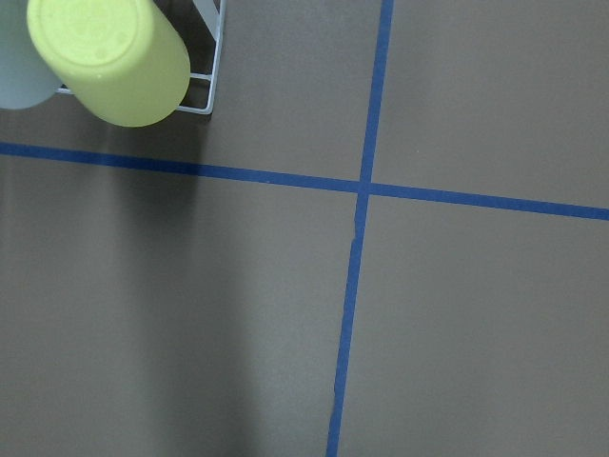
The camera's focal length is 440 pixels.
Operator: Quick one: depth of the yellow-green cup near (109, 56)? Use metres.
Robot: Roughly 0.207 metres.
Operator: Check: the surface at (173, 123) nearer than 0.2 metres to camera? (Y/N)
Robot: N.
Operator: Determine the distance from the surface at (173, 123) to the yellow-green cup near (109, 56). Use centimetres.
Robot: Roughly 15.9 centimetres.
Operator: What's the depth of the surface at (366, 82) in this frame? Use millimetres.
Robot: Roughly 367 millimetres.
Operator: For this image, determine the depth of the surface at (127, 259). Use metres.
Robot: Roughly 0.374 metres.
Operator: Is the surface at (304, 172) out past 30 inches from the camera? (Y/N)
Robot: N.
